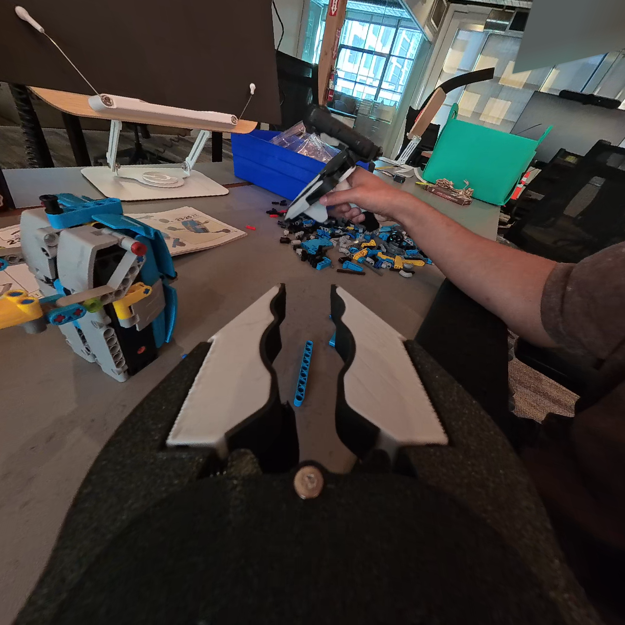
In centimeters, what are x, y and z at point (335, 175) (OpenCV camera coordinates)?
(3.7, -22.1, 42.4)

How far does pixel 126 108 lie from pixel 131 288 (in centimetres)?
34.3

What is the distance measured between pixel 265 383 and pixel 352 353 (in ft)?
0.118

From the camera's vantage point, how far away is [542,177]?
8.420 ft

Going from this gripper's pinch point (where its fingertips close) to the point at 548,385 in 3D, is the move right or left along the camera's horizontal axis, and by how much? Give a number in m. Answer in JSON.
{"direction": "right", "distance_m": 1.229}

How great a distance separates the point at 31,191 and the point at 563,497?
0.724 metres

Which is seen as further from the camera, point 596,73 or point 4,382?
point 596,73

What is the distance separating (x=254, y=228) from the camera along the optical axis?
459 mm

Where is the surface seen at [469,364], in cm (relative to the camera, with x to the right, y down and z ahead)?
(16.5, 5.5, 27.6)

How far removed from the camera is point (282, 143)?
2.159 feet

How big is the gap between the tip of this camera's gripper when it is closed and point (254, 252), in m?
0.275

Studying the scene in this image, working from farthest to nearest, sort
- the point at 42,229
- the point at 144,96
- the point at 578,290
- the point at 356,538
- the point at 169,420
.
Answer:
1. the point at 144,96
2. the point at 578,290
3. the point at 42,229
4. the point at 169,420
5. the point at 356,538

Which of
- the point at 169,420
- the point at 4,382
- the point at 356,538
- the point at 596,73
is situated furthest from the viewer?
the point at 596,73

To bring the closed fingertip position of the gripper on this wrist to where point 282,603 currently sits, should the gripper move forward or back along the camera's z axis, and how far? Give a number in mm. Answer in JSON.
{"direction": "back", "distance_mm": 115}

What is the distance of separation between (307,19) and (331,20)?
5.708 feet

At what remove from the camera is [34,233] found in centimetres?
15.0

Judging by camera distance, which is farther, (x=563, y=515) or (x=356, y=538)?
(x=563, y=515)

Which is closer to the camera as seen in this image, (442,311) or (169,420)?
(169,420)

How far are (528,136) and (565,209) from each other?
5.650 m

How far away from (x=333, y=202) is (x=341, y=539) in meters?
0.467

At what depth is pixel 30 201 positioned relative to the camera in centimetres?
36.8

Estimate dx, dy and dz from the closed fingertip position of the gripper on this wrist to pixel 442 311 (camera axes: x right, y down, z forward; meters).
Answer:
(0.174, 0.013, 0.199)

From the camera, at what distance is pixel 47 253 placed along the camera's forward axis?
14.7 cm

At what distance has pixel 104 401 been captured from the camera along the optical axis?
7.44 inches

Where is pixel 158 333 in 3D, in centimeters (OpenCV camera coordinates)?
(-12.6, 1.7, 21.4)

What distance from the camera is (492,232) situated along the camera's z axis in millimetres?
818

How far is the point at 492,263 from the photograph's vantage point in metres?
0.379
